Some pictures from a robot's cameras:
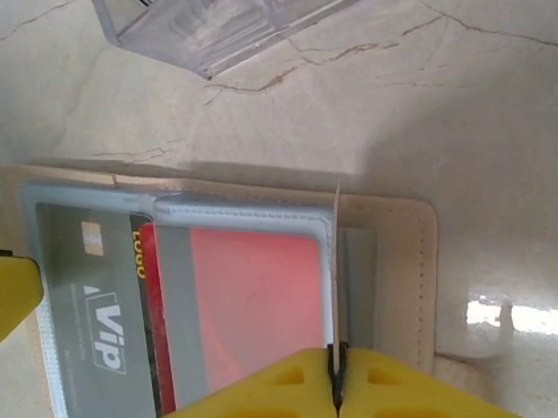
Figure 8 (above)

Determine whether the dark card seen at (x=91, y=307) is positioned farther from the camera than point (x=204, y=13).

yes

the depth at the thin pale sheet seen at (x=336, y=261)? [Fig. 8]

13.1 cm

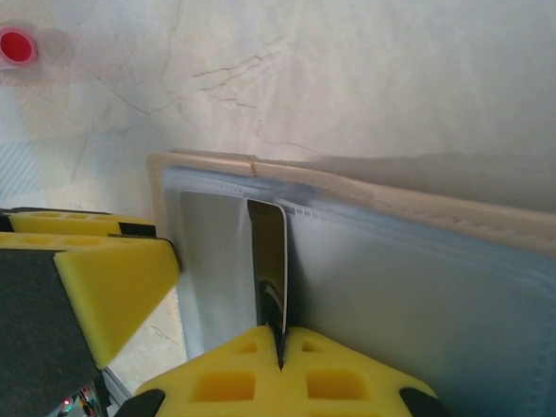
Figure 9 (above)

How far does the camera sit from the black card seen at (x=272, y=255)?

9.5 cm

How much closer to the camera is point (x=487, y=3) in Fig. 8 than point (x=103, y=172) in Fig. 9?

9.0 cm

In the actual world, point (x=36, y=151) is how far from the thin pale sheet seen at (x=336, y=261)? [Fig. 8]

12.3 cm

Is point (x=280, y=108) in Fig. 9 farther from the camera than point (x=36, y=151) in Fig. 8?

no

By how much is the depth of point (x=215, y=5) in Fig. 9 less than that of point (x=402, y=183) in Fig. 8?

2.8 cm

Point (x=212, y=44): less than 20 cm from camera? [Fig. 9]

yes

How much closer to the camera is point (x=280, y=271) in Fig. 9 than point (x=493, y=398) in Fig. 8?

3.6 cm

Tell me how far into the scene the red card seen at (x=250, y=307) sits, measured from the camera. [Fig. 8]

14.9 cm

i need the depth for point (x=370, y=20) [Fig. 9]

6.9 cm

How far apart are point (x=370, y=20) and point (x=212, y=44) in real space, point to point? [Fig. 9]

5.0 cm

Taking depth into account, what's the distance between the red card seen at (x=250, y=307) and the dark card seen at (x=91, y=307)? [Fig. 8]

6.7 cm

